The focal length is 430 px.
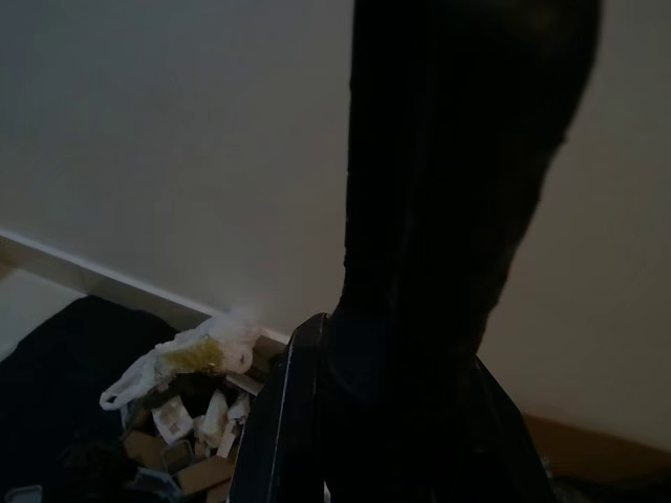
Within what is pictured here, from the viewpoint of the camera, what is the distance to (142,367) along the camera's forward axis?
70.1 cm

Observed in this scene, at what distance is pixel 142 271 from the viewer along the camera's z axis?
0.838 meters

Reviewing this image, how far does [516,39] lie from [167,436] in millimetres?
750

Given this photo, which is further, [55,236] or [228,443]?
[55,236]

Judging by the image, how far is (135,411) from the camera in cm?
68.7

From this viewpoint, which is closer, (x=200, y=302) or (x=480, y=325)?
(x=480, y=325)

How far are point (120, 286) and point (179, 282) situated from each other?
156mm

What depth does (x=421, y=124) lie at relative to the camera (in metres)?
0.064

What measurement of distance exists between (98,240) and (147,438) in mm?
393

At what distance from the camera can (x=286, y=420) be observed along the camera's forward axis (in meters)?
0.064

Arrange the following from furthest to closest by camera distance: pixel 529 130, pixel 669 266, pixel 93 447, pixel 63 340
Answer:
pixel 63 340 → pixel 93 447 → pixel 669 266 → pixel 529 130

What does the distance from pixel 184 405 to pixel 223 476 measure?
0.128 metres

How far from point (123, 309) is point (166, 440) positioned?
13.15 inches

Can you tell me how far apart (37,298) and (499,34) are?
1.076m

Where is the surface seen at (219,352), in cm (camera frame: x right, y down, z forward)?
(-18.6, 17.4, 68.5)

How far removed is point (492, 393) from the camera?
0.236 ft

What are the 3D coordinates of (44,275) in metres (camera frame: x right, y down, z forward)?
(-0.644, 0.068, 0.940)

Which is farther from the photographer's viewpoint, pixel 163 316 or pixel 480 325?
pixel 163 316

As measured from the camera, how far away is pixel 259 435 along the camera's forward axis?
6.3cm

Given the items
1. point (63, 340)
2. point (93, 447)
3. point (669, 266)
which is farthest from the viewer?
point (63, 340)

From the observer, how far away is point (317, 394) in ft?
0.225

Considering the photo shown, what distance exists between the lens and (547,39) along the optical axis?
61 millimetres

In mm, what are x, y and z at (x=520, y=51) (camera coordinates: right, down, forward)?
(26, -27, 60)
